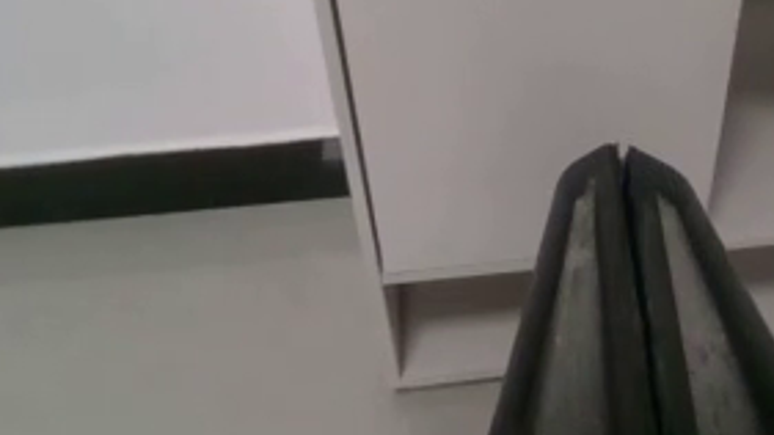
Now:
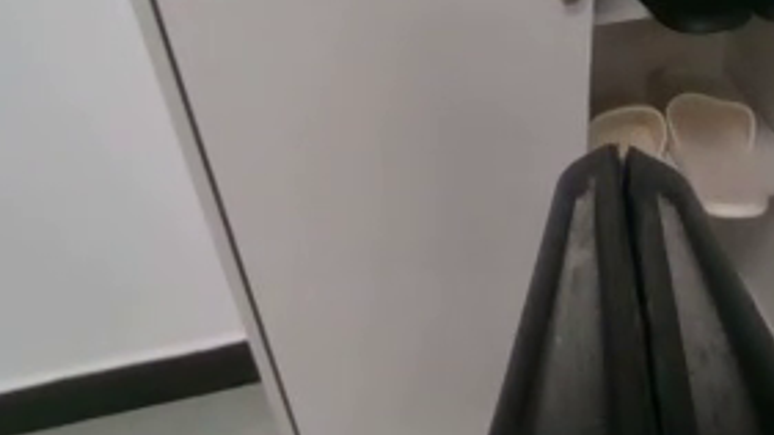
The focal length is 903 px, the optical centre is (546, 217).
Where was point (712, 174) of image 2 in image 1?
out of view
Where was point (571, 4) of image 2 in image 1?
out of view
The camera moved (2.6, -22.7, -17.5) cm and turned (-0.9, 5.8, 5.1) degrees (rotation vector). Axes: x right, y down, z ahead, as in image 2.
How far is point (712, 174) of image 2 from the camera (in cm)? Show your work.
Match in image 1: out of view, so can't triangulate
Depth by eye ≈ 86.9 cm
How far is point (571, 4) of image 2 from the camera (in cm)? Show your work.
Match in image 1: out of view, so can't triangulate
Depth by eye ≈ 57.1 cm
